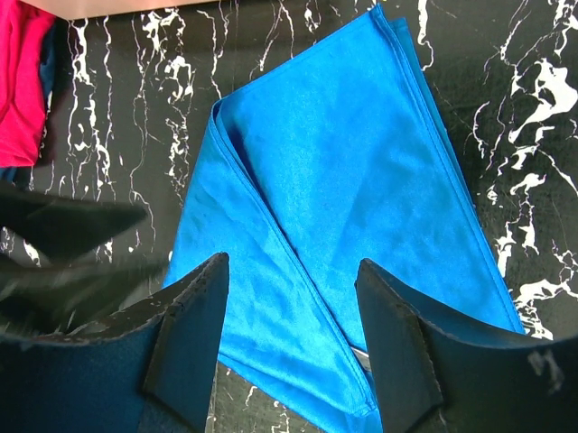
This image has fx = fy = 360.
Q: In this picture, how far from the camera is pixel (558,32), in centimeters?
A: In this image, the depth of pixel (558,32) is roughly 23.8 centimeters.
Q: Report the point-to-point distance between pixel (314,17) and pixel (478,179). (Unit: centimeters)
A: The distance separating pixel (314,17) and pixel (478,179) is roughly 18.6 centimeters.
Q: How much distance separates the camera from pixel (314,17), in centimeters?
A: From where the picture was taken, pixel (314,17) is about 29.4 centimeters away.
